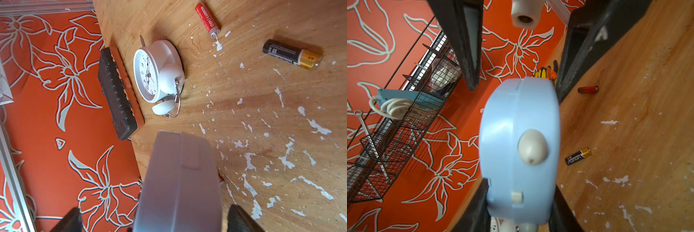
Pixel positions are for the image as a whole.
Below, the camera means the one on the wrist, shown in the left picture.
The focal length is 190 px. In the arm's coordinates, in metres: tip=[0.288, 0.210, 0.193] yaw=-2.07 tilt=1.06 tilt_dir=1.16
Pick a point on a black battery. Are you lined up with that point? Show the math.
Black battery: pixel (293, 54)
Spot straight below the gripper: (331, 116)
Gap right in the picture ~ -0.042 m
Gap up in the picture ~ 0.044 m
Picture right, in the arm's axes = (cos(yaw), sin(yaw)) = (cos(-2.07), sin(-2.07)) = (-0.479, -0.878)
Picture up, in the arm's axes = (-sin(yaw), cos(yaw)) = (0.878, -0.479)
Move = gap right * picture right + gap up * picture up = -0.042 * (-0.479, -0.878) + 0.044 * (0.878, -0.479) = (0.059, 0.016) m
Target = tip + move = (0.288, 0.210) + (0.059, 0.016) = (0.347, 0.226) m
Length of the move = sqrt(0.059**2 + 0.016**2) = 0.061 m
Lined up (within 0.02 m)? 0.061 >= 0.02, so no
